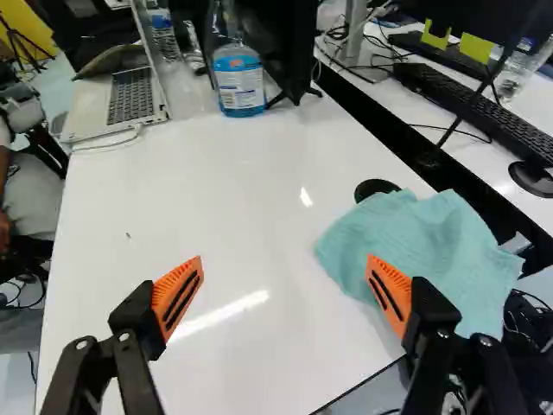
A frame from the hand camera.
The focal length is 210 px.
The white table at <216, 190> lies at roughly 35.7 cm from the camera.
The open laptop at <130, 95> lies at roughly 50.4 cm from the camera.
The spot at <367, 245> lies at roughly 26.8 cm from the camera.
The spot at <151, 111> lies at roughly 46.9 cm from the camera.
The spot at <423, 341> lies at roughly 10.6 cm from the camera.
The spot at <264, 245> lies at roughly 30.0 cm from the camera.
